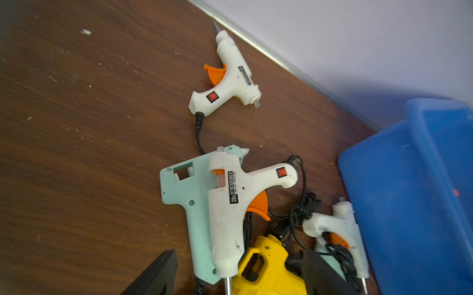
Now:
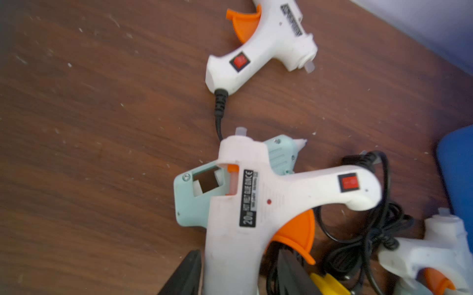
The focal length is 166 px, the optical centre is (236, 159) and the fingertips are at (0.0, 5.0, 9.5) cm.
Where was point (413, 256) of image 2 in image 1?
[319, 221]
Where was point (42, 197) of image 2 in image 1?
[62, 177]
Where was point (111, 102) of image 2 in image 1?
[120, 114]
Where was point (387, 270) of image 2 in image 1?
[308, 235]
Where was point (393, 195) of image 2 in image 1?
[312, 188]
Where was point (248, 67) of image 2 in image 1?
[218, 101]
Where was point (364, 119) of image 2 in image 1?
[293, 139]
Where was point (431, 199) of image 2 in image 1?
[336, 192]
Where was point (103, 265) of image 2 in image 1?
[107, 229]
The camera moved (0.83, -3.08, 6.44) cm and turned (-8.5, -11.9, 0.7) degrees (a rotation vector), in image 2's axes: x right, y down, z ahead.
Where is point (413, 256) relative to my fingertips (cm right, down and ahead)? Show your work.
Match in image 1: (319, 221)
Lens distortion: small
Corrected for the turn = (319, 221) rotated by (8.5, 11.9, -0.7) degrees = (363, 199)
Disparity in y = 199 - 256 = -57 px
Pixels from centre = 199 - 159 = 40 px
Depth = (focal length * move down - pixels from centre * move ahead) / disparity = (166 * (-3.08) - 40 * 6.44) / (-57) = (-511.28 - 257.6) / (-57) = -768.88 / (-57) = 13.5 cm
Right of the camera ≈ 14.5 cm
Down from the camera ≈ 7.4 cm
Offset = (right, down, depth) - fingertips = (14.5, 7.4, 13.5) - (0.0, 5.0, 9.5) = (14.5, 2.4, 4.0) cm
Would closing now pinch that exact spot? no
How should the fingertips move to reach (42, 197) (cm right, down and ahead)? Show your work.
Match in image 1: (62, 177)
Lens distortion: small
Corrected for the turn = (62, 177) rotated by (8.5, 11.9, -0.7) degrees = (123, 153)
Disparity in x = 123 - 42 = 81 px
Pixels from centre = 123 - 236 = -113 px
Depth = (focal length * move right - pixels from centre * move ahead) / disparity = (166 * 0.83 - (-113) * 6.44) / 81 = (137.78 - (-727.72)) / 81 = 865.5 / 81 = 10.7 cm
Right of the camera ≈ -12.6 cm
Down from the camera ≈ 2.3 cm
Offset = (right, down, depth) - fingertips = (-12.6, 2.3, 10.7) - (0.0, 5.0, 9.5) = (-12.6, -2.7, 1.2) cm
Would closing now pinch that exact spot? no
